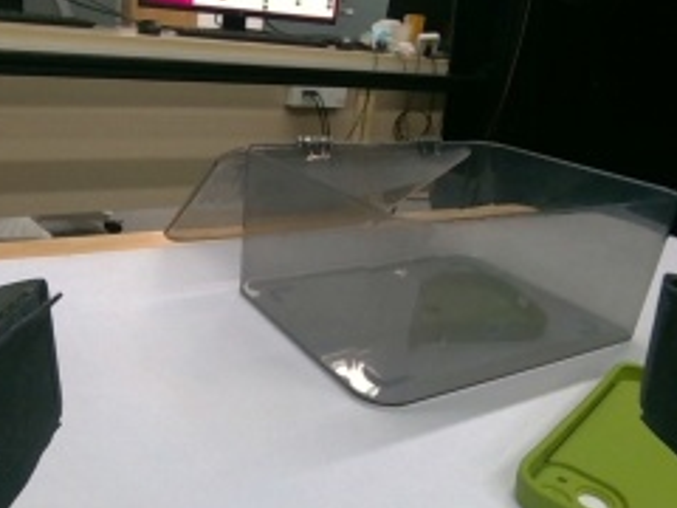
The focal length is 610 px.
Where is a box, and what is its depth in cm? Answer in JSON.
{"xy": [449, 263], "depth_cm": 28.5}
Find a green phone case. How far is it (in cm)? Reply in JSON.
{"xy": [610, 489], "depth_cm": 26.0}
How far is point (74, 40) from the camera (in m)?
1.34
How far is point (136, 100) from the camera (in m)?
1.47
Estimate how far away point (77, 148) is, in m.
1.45
